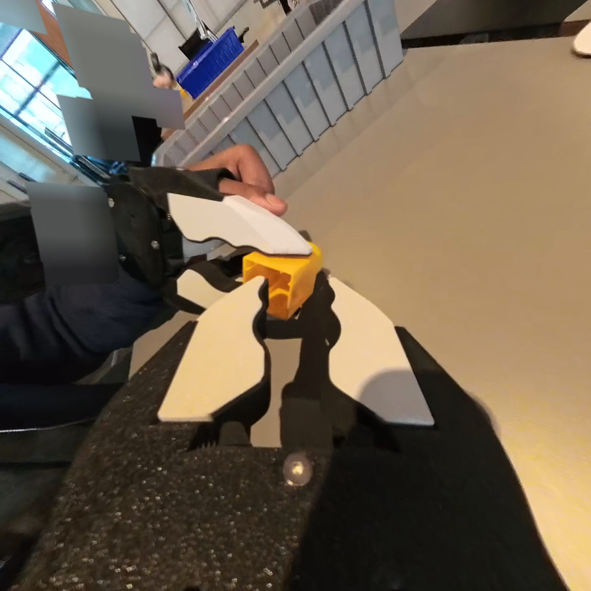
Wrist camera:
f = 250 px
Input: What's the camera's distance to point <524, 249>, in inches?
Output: Approx. 6 inches.
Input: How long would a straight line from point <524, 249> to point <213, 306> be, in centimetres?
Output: Approx. 19 centimetres.
